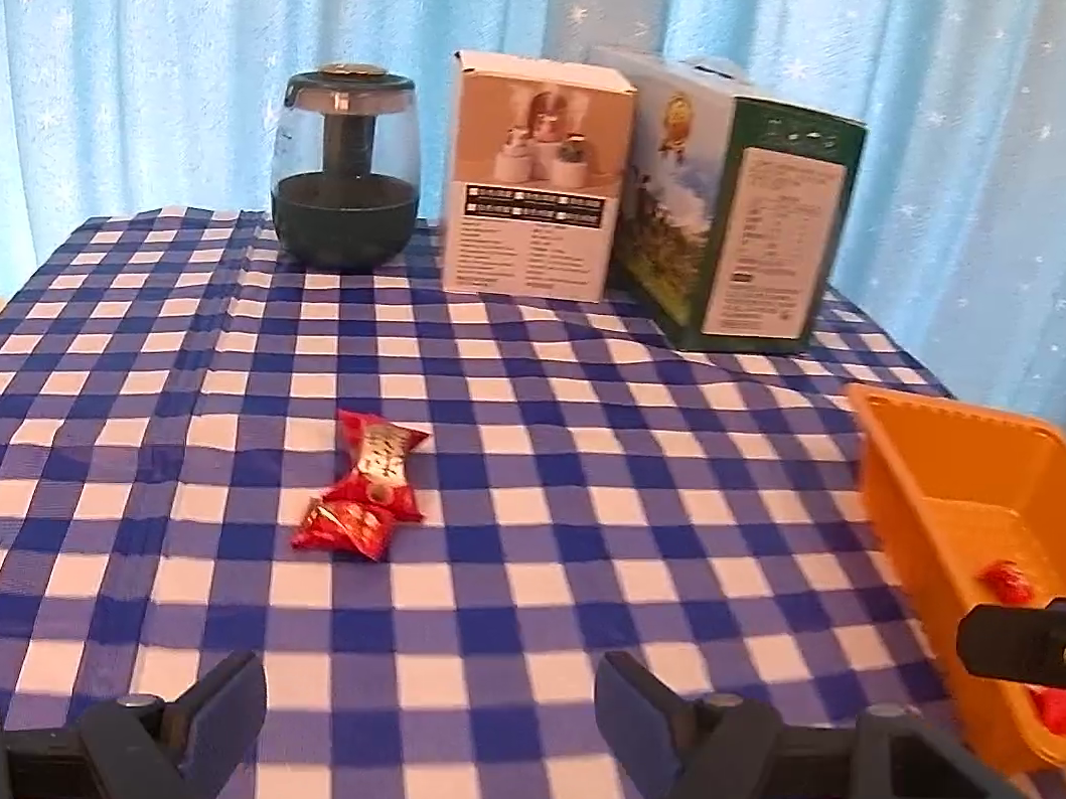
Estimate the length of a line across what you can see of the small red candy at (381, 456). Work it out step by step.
True size ~ 4.5 cm
Opposite edges: (373, 505), (387, 421)
Size in pixels = sqrt((387 - 373)**2 + (505 - 421)**2) = 85 px
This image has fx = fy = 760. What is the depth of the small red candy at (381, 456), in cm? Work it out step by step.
Depth = focal length * true size / size in pixels = 760 * 4.5 / 85 = 40.2 cm
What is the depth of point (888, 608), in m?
0.358
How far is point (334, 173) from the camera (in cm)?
58.8
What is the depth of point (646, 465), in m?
0.433
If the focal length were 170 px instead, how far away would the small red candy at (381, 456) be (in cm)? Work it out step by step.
Depth = focal length * true size / size in pixels = 170 * 4.5 / 85 = 9.0 cm
